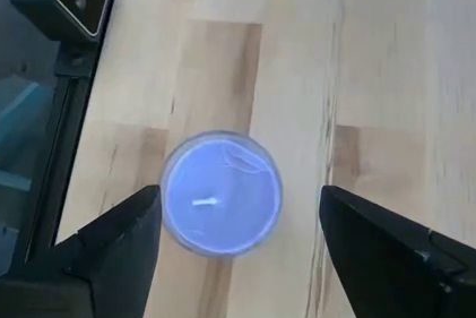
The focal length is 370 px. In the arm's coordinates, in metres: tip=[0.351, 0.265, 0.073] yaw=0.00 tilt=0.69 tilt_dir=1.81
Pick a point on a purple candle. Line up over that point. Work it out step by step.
Purple candle: at (221, 192)
Where the gripper would land: (259, 214)
Gap right in the picture ~ -0.016 m
Gap up in the picture ~ 0.009 m
Picture right, in the arm's axes = (cos(yaw), sin(yaw)) = (cos(0.00), sin(0.00)) = (1.000, 0.000)
Picture up, in the arm's axes = (-sin(yaw), cos(yaw)) = (0.000, 1.000)
Move = gap right * picture right + gap up * picture up = -0.016 * (1.000, 0.000) + 0.009 * (0.000, 1.000) = (-0.016, 0.009) m
Target = tip + move = (0.351, 0.265) + (-0.016, 0.009) = (0.335, 0.274) m
Length of the move = sqrt((-0.016)**2 + 0.009**2) = 0.018 m
Lined up to begin with (within 0.02 m)? 0.018 < 0.02, so yes
